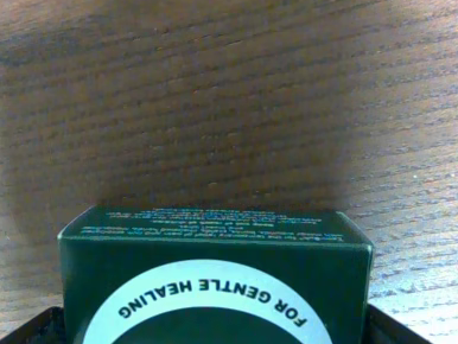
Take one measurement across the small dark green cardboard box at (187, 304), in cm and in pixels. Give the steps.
True size: about 5.9 cm
Edge pixels: (64, 304), (366, 304)
Size in the image = 366 - 64 = 302 px
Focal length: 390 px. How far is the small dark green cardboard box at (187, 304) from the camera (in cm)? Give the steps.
Distance = focal length * true size / size in the image = 390 * 5.9 / 302 = 7.6 cm
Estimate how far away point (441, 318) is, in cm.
10.4
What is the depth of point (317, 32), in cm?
8.9
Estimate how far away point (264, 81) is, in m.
0.092
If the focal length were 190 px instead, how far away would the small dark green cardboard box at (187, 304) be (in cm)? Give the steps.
Distance = focal length * true size / size in the image = 190 * 5.9 / 302 = 3.7 cm
